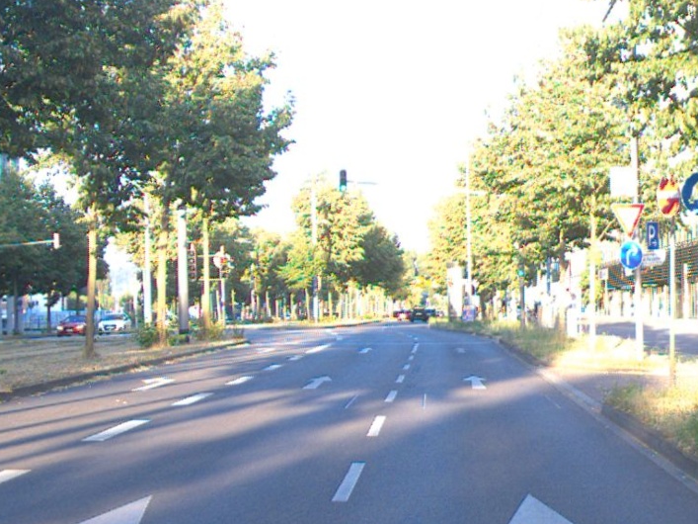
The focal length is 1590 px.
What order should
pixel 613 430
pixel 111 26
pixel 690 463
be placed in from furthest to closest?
pixel 111 26
pixel 613 430
pixel 690 463

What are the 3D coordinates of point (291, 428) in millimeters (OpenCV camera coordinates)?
(-681, 1927, 19625)

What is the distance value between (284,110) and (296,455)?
33.4 m

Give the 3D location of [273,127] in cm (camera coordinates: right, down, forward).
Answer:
(-231, -404, 5102)

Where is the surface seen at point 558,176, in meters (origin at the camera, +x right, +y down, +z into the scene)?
(5.01, -1.95, 38.01)

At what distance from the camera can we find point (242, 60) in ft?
155

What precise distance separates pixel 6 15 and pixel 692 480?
18.3 meters

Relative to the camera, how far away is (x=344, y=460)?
1559 cm

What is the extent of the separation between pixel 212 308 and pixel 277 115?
1126 cm

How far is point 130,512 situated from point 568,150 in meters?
28.4

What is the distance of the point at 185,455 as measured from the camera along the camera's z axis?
16.3m

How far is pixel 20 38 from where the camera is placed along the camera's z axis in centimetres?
2804

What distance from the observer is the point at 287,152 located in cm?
5016

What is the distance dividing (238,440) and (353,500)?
5.73 m

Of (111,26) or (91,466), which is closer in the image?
(91,466)

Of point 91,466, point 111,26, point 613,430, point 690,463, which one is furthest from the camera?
point 111,26

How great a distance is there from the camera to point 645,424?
58.0ft

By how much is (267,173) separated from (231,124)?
5.76 feet

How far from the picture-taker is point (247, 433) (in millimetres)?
18908

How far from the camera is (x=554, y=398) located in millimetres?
25123

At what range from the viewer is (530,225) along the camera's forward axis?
190 ft
